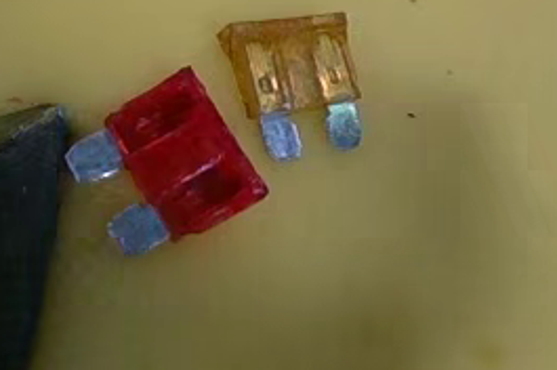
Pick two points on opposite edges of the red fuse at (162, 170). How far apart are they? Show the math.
True size: about 1.8 cm
Opposite edges: (122, 105), (200, 229)
Size in the image = sqrt((200 - 122)^2 + (229 - 105)^2) = 146 px
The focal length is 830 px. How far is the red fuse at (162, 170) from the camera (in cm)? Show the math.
Depth = focal length * true size / size in the image = 830 * 1.8 / 146 = 10.2 cm
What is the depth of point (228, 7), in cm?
11.7
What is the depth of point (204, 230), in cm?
9.7
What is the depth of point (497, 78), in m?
0.132
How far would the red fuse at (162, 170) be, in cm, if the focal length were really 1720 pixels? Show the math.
Depth = focal length * true size / size in the image = 1720 * 1.8 / 146 = 21.2 cm
